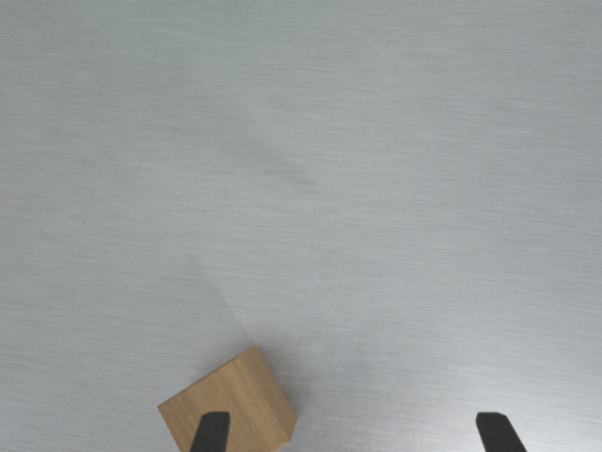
How much reach is still needed along the approach axis to get level with the block at x=245, y=401?

2.6 centimetres

How much reach is still needed along the approach axis to get level with the point at x=185, y=413?

2.5 centimetres

How much reach is still needed along the approach axis to get level with the point at x=511, y=330?

6.2 centimetres

How much reach is still needed along the approach axis to get level with the point at x=239, y=413?

2.4 centimetres

Relative to the hand, does the block at x=245, y=401 fall on the left or right?

Left

The gripper needs to line up with the point at x=239, y=413; what side-to-side move does that take?

3.4 centimetres to the left

Would lining up on the point at x=511, y=330 mean heading right?

Yes

